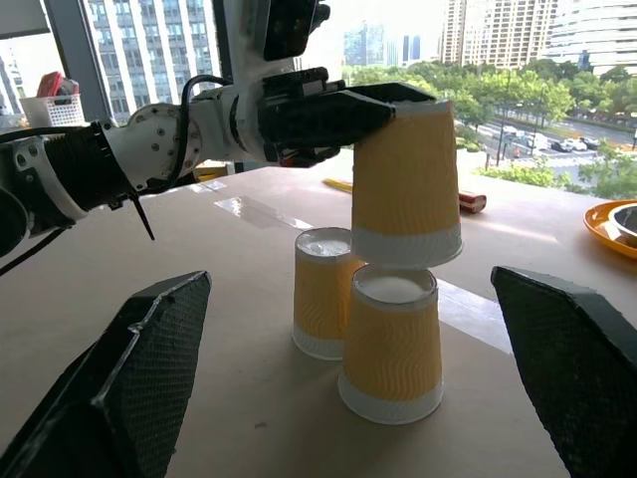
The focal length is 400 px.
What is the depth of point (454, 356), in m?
0.295
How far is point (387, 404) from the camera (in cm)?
24.3
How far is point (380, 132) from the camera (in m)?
0.208
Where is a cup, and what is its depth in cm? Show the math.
Location: (390, 380)
Opposite edges: (345, 344), (440, 344)
Span in the image = 440 − 345 = 95 px
Real span ≈ 5.9 cm
Distance from the camera = focal length × real span / span in the image = 400 × 5.9 / 95 = 24.8 cm
